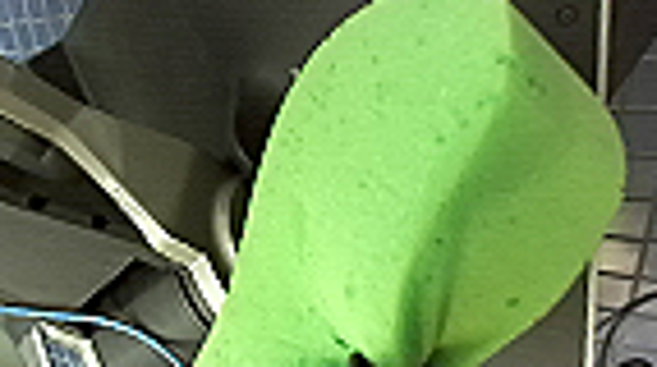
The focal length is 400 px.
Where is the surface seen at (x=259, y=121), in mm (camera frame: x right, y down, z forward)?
(-45, -41, 262)

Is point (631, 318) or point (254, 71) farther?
point (631, 318)

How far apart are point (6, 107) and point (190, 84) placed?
14.2 centimetres

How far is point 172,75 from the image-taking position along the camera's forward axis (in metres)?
0.34

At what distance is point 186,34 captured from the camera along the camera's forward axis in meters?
0.32

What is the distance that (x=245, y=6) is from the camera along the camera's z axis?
281 mm

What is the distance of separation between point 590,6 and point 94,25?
42.6cm

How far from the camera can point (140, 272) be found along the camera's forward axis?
0.25 m

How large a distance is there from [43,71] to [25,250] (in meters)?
0.27

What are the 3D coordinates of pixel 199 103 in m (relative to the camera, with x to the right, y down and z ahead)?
(-0.106, -0.066, 0.325)

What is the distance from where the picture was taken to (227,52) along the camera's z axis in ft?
0.97

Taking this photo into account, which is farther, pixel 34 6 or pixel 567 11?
pixel 34 6

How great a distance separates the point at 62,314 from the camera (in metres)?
0.26

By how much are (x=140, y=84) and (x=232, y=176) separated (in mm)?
186

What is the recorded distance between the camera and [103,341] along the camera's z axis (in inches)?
10.80

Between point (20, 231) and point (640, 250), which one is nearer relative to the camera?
point (20, 231)

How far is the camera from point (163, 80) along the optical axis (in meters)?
0.35
